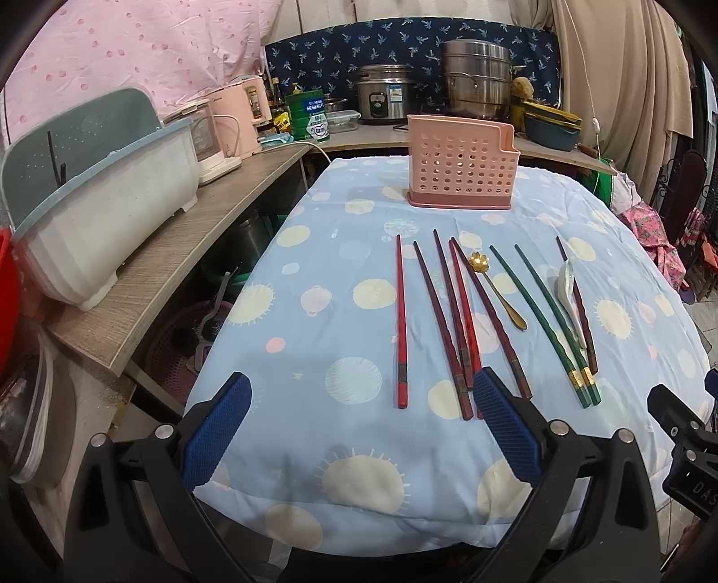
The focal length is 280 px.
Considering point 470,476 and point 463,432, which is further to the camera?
point 463,432

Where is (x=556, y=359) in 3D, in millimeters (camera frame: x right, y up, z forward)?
(189, -66, 211)

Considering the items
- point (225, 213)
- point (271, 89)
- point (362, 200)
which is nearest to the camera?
point (225, 213)

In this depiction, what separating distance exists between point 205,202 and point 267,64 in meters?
1.132

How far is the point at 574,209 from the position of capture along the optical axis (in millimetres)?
418

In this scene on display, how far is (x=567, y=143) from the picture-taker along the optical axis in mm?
665

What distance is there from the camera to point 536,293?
0.903ft

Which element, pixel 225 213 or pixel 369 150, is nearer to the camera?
pixel 225 213

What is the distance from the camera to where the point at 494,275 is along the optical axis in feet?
0.997

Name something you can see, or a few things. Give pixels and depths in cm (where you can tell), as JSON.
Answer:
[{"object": "gold flower-bowl spoon", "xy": [496, 290], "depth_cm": 28.6}, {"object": "white-and-teal dish rack", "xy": [103, 202]}, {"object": "white ceramic spoon", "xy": [569, 292], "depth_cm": 26.7}, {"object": "pink perforated utensil holder", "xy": [461, 168], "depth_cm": 38.0}, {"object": "light blue patterned cloth", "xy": [323, 287], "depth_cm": 31.4}]

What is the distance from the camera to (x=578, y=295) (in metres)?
0.260

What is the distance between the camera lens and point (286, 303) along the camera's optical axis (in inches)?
11.90

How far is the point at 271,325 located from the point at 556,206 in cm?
54.4

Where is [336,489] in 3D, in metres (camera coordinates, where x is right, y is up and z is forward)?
(-0.017, -0.143, 0.161)

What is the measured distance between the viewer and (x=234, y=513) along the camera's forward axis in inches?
5.68

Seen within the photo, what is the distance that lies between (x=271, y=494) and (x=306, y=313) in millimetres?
183

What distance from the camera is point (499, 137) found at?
1.105 feet

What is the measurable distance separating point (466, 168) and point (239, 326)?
0.389 meters
